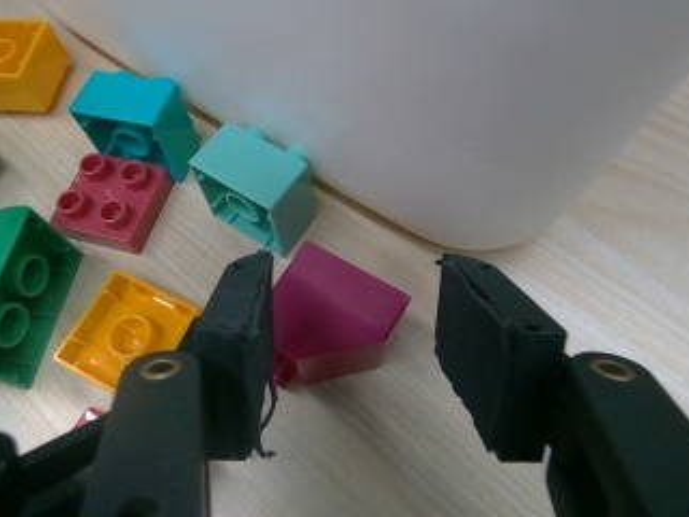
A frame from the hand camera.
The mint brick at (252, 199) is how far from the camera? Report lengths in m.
about 0.131 m
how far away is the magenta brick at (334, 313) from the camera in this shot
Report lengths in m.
about 0.097 m
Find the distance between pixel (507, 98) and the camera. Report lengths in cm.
about 8.9 cm
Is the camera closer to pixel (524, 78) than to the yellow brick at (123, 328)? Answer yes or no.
yes
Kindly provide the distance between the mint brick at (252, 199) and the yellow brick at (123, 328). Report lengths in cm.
about 5.5 cm
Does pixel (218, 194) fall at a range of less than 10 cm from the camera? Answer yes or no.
no
